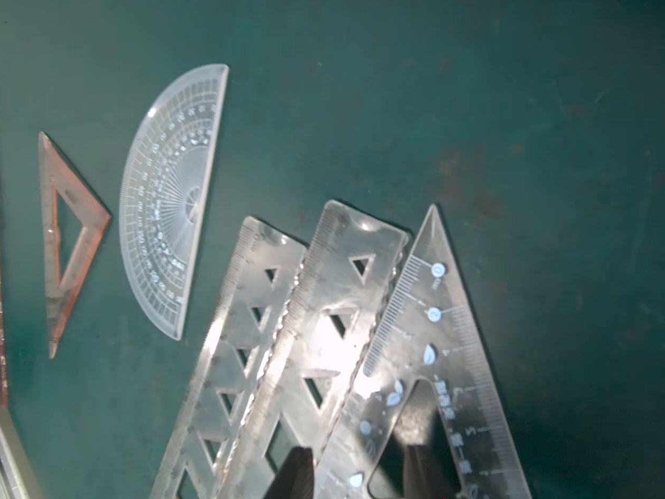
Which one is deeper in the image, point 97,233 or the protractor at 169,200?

Point 97,233.

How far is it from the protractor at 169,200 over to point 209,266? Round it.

4 cm.

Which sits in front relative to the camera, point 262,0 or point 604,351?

Point 604,351.

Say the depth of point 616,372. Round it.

8 cm.

